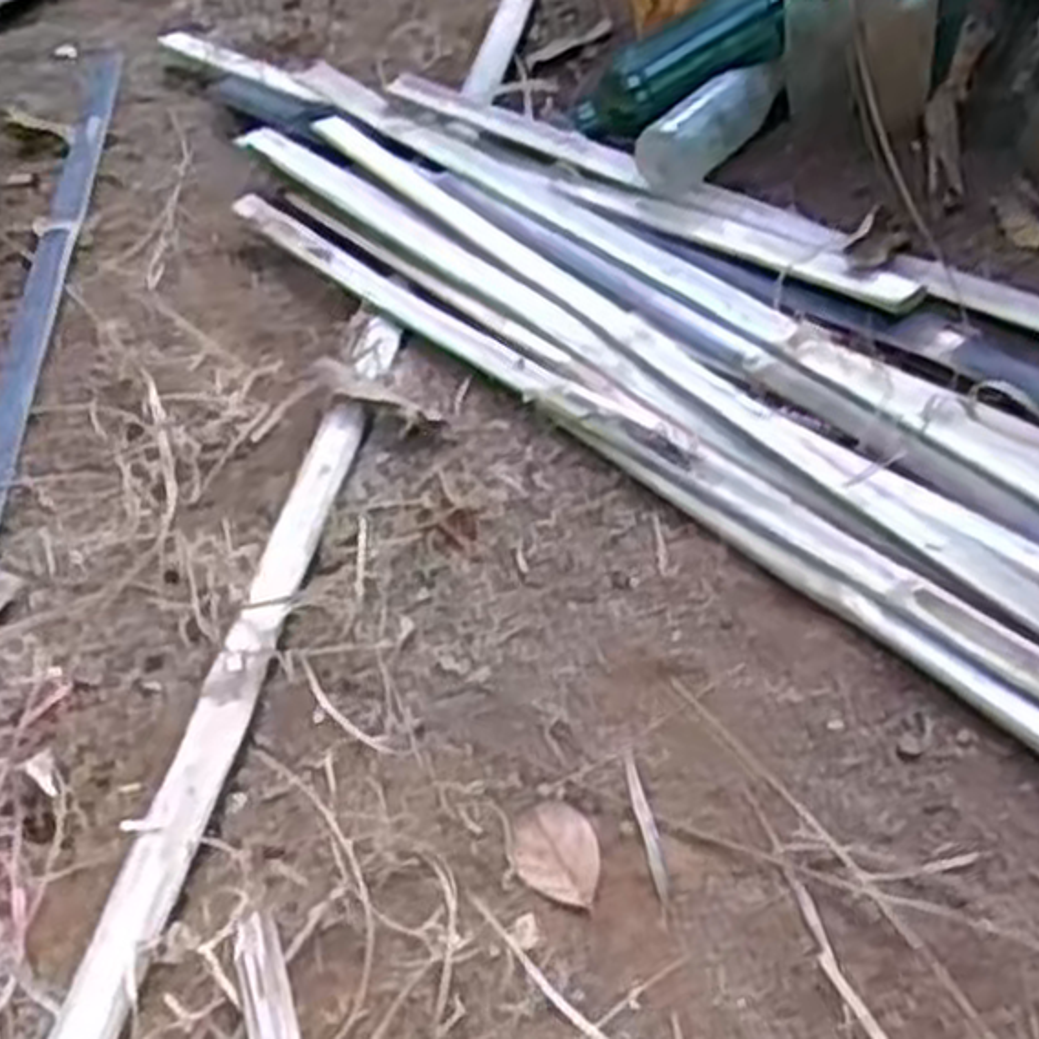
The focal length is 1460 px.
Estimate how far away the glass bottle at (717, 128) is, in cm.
125.8
